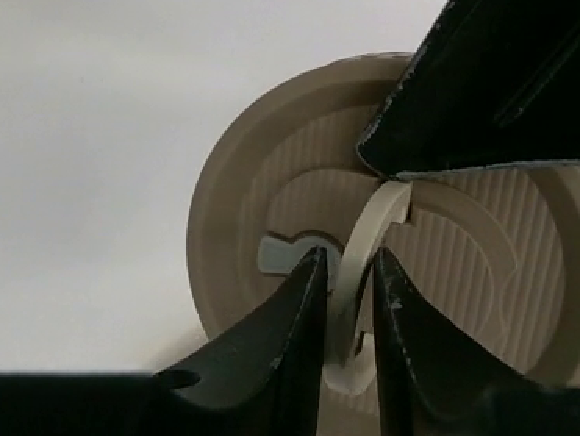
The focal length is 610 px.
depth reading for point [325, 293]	12.9 centimeters.
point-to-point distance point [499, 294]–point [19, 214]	33.7 centimeters.
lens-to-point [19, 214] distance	40.6 centimeters.
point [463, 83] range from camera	12.8 centimeters.
